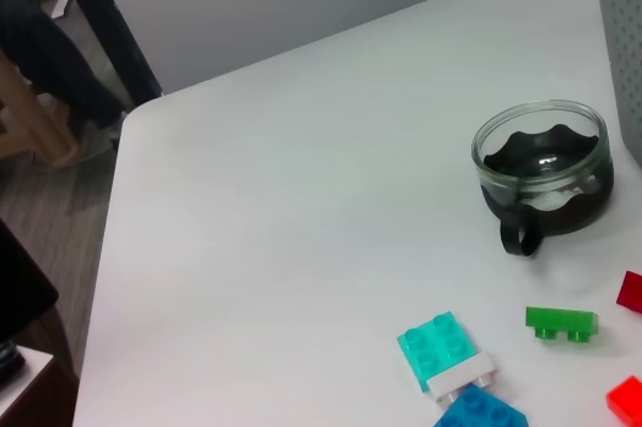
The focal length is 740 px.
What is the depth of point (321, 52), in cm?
67.7
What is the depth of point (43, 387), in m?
0.738
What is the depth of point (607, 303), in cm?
37.0
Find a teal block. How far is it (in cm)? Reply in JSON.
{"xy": [435, 346], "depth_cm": 36.5}
